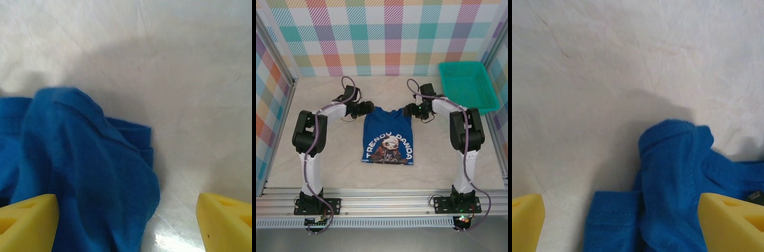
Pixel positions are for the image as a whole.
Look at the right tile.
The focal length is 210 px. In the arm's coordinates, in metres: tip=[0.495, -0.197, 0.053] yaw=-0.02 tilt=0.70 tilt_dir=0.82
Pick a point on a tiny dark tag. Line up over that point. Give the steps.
Tiny dark tag: pixel (757, 198)
Going straight down, the gripper lands at: (600, 193)
Offset right in the picture ≈ 0.120 m
Offset up in the picture ≈ -0.018 m
Picture right, in the arm's axes = (cos(yaw), sin(yaw)) = (cos(-0.02), sin(-0.02)) = (1.000, -0.020)
Picture up, in the arm's axes = (-sin(yaw), cos(yaw)) = (0.020, 1.000)
Move = offset right × picture right + offset up × picture up = 0.120 × (1.000, -0.020) + (-0.018) × (0.020, 1.000) = (0.120, -0.020) m
Target = tip + move = (0.495, -0.197) + (0.120, -0.020) = (0.615, -0.217) m
Length of the move = √(0.120² + (-0.020)²) = 0.122 m
Already lined up (within 0.02 m)? 0.122 ≥ 0.02, so no
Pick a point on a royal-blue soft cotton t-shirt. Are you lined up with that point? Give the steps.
Royal-blue soft cotton t-shirt: pixel (675, 173)
Going straight down, the gripper lands at: (600, 193)
Offset right in the picture ≈ 0.034 m
Offset up in the picture ≈ 0.011 m
Picture right, in the arm's axes = (cos(yaw), sin(yaw)) = (cos(-0.02), sin(-0.02)) = (1.000, -0.020)
Picture up, in the arm's axes = (-sin(yaw), cos(yaw)) = (0.020, 1.000)
Move = offset right × picture right + offset up × picture up = 0.034 × (1.000, -0.020) + 0.011 × (0.020, 1.000) = (0.034, 0.010) m
Target = tip + move = (0.495, -0.197) + (0.034, 0.010) = (0.529, -0.187) m
Length of the move = √(0.034² + 0.010²) = 0.035 m
Lined up (within 0.02 m)? 0.035 ≥ 0.02, so no
